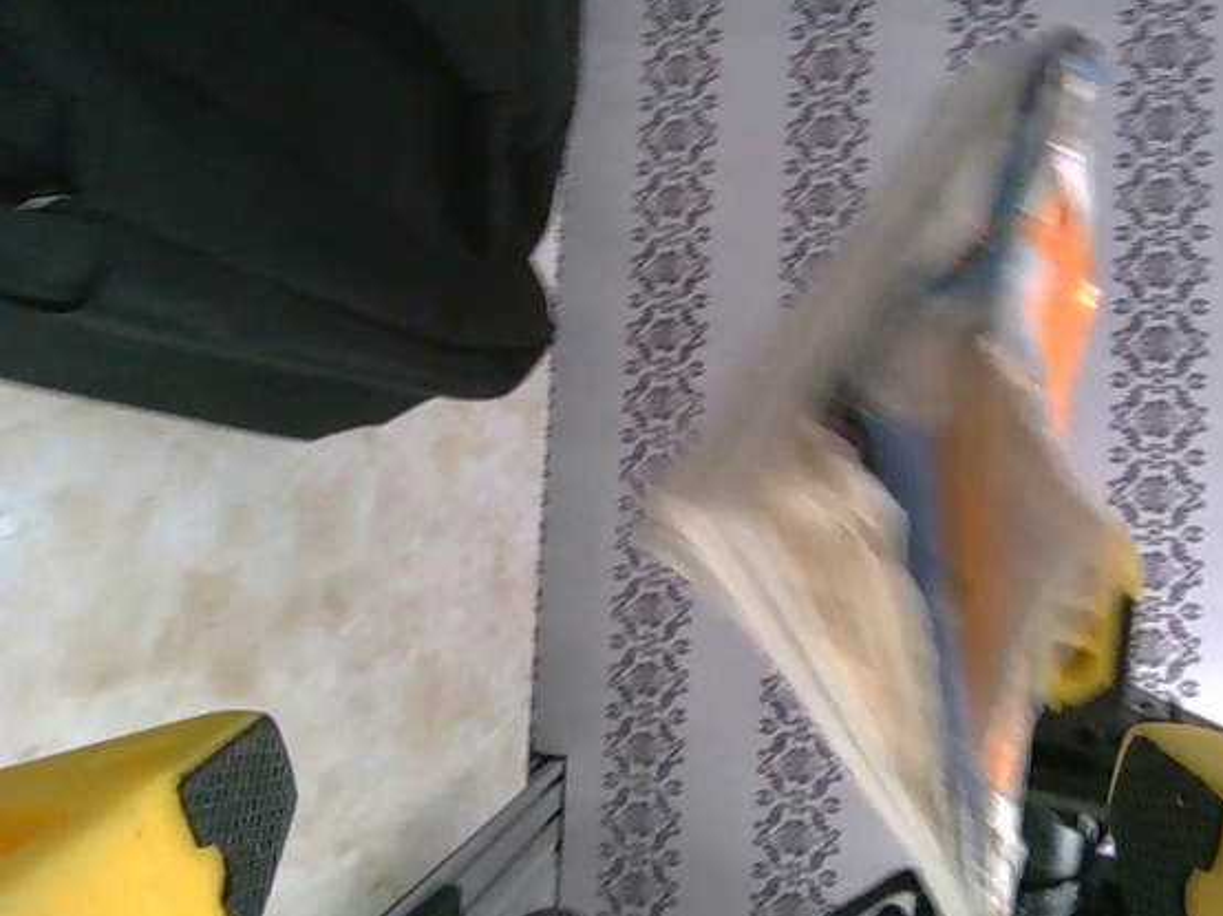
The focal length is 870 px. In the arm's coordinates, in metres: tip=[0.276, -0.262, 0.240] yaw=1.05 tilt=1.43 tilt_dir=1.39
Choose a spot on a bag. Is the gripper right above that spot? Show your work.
Bag: at (288, 129)
Going straight down, the gripper lands: left of the image
Gap right in the image ≈ 0.139 m
Gap up in the image ≈ 0.103 m
Image right, in the arm's axes = (cos(yaw), sin(yaw)) = (cos(1.05), sin(1.05)) = (0.498, 0.867)
Image up, in the arm's axes = (-sin(yaw), cos(yaw)) = (-0.867, 0.498)
Move = gap right × image right + gap up × image up = 0.139 × (0.498, 0.867) + 0.103 × (-0.867, 0.498) = (-0.020, 0.172) m
New position = tip + move = (0.276, -0.262) + (-0.020, 0.172) = (0.256, -0.090) m
Distance to move = √((-0.020)² + 0.172²) = 0.173 m
Lined up (within 0.02 m)? 0.173 ≥ 0.02, so no
